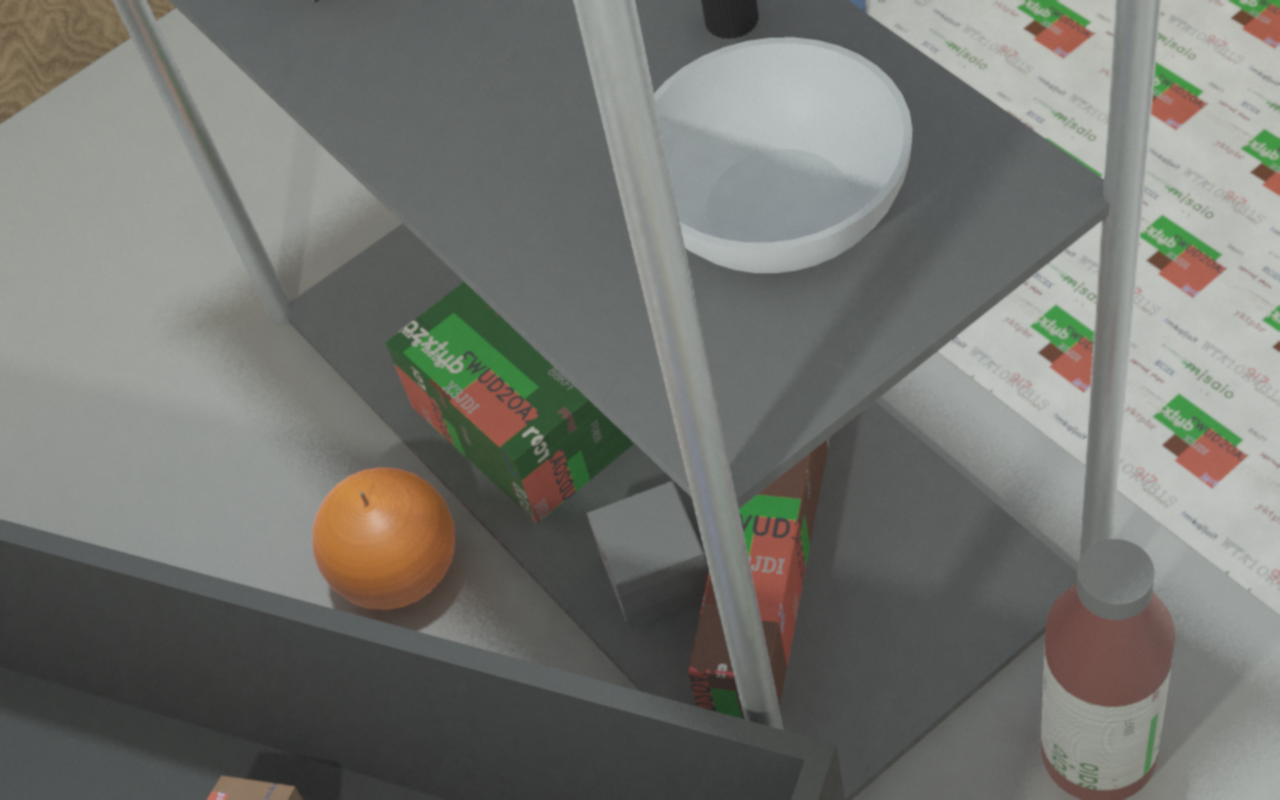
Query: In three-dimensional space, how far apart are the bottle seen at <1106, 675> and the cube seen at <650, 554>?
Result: It comes to 0.241 m.
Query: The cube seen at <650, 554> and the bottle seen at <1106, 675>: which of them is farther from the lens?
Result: It would be the cube.
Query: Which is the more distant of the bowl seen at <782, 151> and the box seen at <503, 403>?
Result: That's the box.
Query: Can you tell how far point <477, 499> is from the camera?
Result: Looks like 1.050 m.
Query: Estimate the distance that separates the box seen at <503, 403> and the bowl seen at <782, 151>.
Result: I'd say 0.291 m.
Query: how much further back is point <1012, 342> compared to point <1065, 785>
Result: By about 1.288 m.
